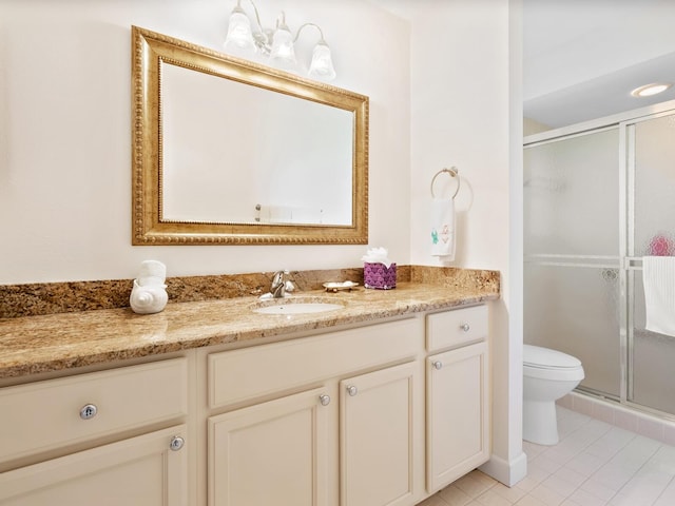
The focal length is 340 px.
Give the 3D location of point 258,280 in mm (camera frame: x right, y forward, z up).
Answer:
(-352, 1530, -125)

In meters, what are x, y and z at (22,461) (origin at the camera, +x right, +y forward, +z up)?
(-0.62, 0.67, -0.41)

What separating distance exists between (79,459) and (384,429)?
88cm

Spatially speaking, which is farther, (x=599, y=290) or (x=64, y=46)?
(x=599, y=290)

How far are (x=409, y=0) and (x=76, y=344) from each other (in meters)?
2.22

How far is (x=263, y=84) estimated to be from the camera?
5.10 ft

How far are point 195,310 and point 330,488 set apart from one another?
734mm

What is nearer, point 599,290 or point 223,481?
point 223,481

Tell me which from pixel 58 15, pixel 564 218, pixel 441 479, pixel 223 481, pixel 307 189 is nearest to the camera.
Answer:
pixel 223 481

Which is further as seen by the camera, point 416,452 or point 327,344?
point 416,452

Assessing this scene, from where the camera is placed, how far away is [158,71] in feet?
4.30

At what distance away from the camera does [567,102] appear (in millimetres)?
2613

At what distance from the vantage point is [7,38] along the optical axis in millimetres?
1093

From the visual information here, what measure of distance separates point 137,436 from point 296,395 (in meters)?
0.41

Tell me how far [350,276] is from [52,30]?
152cm

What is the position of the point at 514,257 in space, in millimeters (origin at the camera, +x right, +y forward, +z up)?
(820, 1584, -22)

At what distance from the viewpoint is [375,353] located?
1180mm

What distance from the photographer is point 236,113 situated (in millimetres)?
1492

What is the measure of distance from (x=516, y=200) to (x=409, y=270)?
699mm

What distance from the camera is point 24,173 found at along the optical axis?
1.10m

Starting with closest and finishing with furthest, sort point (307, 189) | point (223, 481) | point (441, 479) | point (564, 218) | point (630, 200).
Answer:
point (223, 481)
point (441, 479)
point (307, 189)
point (630, 200)
point (564, 218)

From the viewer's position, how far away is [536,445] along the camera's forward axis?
1874mm

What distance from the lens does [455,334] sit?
1.43 metres
